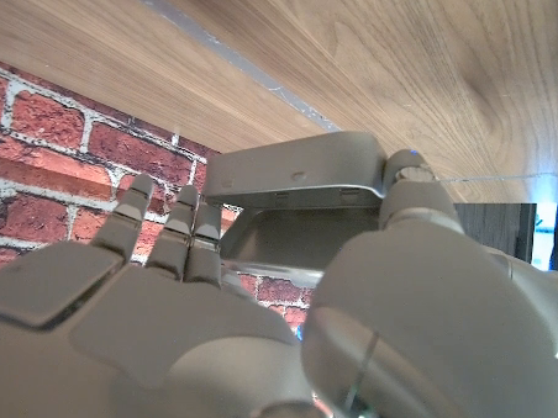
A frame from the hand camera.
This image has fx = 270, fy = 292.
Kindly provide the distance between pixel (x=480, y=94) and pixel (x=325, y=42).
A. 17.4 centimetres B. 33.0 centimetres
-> A
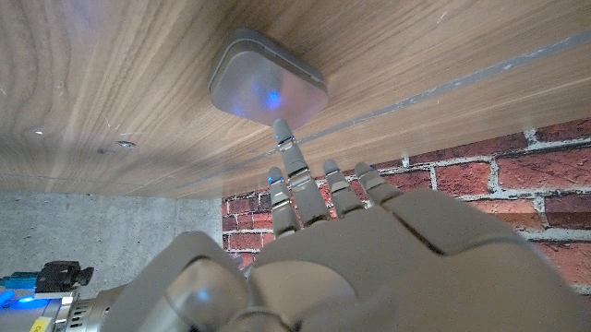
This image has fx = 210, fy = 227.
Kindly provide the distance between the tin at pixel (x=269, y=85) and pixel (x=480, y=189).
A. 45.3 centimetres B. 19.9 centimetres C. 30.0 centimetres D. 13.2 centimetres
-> A
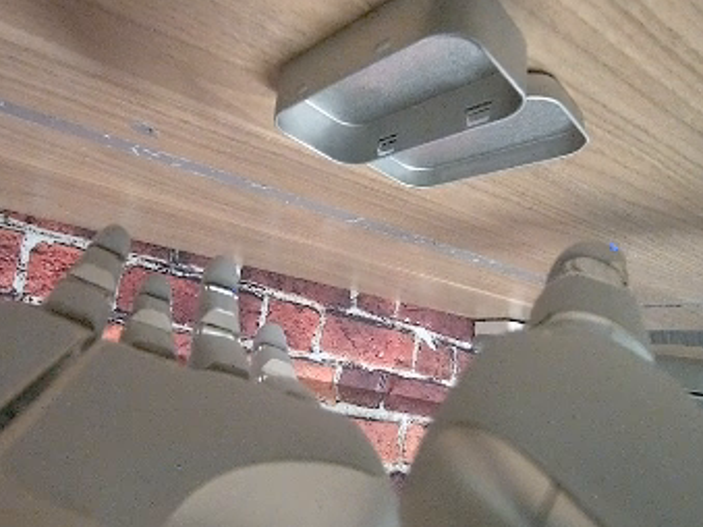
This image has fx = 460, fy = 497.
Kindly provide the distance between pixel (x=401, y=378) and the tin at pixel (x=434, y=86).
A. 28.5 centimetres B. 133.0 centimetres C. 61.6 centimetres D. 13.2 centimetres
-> C
